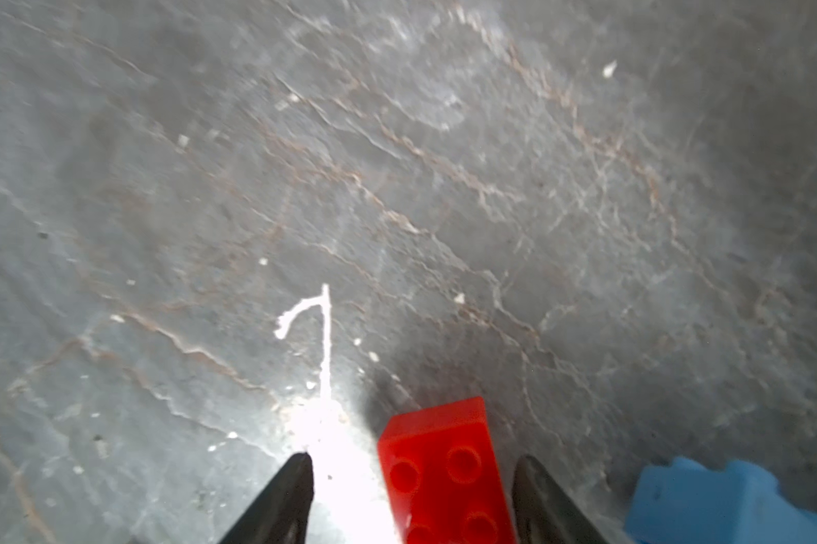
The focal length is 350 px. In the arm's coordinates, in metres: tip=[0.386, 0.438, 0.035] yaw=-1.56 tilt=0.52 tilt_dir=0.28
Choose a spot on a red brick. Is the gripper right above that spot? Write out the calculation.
Red brick: pixel (444, 488)
Going straight down, the gripper lands at: (410, 470)
Error right in the picture ~ 0.010 m
Error up in the picture ~ -0.003 m
Picture right, in the arm's axes = (cos(yaw), sin(yaw)) = (cos(-1.56), sin(-1.56)) = (0.011, -1.000)
Picture up, in the arm's axes = (-sin(yaw), cos(yaw)) = (1.000, 0.011)
Move = error right * picture right + error up * picture up = 0.010 * (0.011, -1.000) + (-0.003) * (1.000, 0.011) = (-0.003, -0.010) m
Target = tip + move = (0.386, 0.438) + (-0.003, -0.010) = (0.383, 0.428) m
Length of the move = sqrt((-0.003)**2 + (-0.010)**2) = 0.010 m
Lined up (within 0.02 m)? 0.010 < 0.02, so yes
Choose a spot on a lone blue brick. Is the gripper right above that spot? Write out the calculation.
Lone blue brick: pixel (717, 516)
Going straight down, the gripper lands at: (410, 470)
Error right in the picture ~ 0.071 m
Error up in the picture ~ -0.002 m
Picture right, in the arm's axes = (cos(yaw), sin(yaw)) = (cos(-1.56), sin(-1.56)) = (0.011, -1.000)
Picture up, in the arm's axes = (-sin(yaw), cos(yaw)) = (1.000, 0.011)
Move = error right * picture right + error up * picture up = 0.071 * (0.011, -1.000) + (-0.002) * (1.000, 0.011) = (-0.001, -0.071) m
Target = tip + move = (0.386, 0.438) + (-0.001, -0.071) = (0.385, 0.367) m
Length of the move = sqrt((-0.001)**2 + (-0.071)**2) = 0.071 m
Lined up (within 0.02 m)? 0.071 >= 0.02, so no
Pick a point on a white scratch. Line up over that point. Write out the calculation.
White scratch: pixel (323, 328)
Going straight down, the gripper lands at: (410, 470)
Error right in the picture ~ -0.034 m
Error up in the picture ~ 0.033 m
Picture right, in the arm's axes = (cos(yaw), sin(yaw)) = (cos(-1.56), sin(-1.56)) = (0.011, -1.000)
Picture up, in the arm's axes = (-sin(yaw), cos(yaw)) = (1.000, 0.011)
Move = error right * picture right + error up * picture up = -0.034 * (0.011, -1.000) + 0.033 * (1.000, 0.011) = (0.033, 0.034) m
Target = tip + move = (0.386, 0.438) + (0.033, 0.034) = (0.419, 0.472) m
Length of the move = sqrt(0.033**2 + 0.034**2) = 0.047 m
Already lined up (within 0.02 m)? 0.047 >= 0.02, so no
